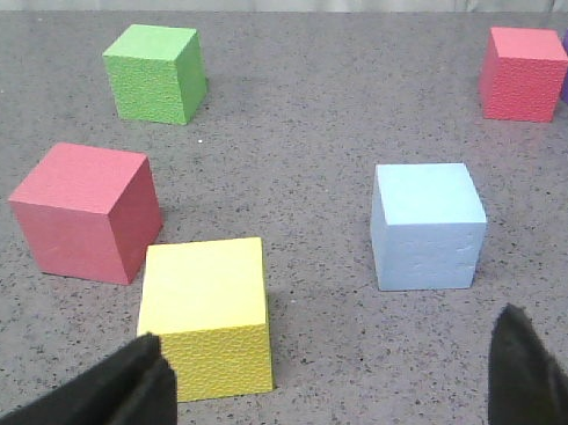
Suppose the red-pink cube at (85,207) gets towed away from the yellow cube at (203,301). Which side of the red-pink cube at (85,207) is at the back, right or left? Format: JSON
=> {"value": "right"}
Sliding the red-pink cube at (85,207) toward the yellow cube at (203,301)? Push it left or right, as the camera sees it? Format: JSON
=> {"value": "right"}
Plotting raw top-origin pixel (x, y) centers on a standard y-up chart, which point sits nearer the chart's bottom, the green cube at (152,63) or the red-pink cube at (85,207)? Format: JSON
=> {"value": "the green cube"}
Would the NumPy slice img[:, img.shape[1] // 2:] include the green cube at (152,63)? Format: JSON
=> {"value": "no"}
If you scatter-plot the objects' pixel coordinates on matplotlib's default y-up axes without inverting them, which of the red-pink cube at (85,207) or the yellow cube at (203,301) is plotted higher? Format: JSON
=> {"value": "the yellow cube"}
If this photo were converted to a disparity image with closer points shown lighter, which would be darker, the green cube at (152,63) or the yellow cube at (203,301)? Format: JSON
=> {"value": "the green cube"}
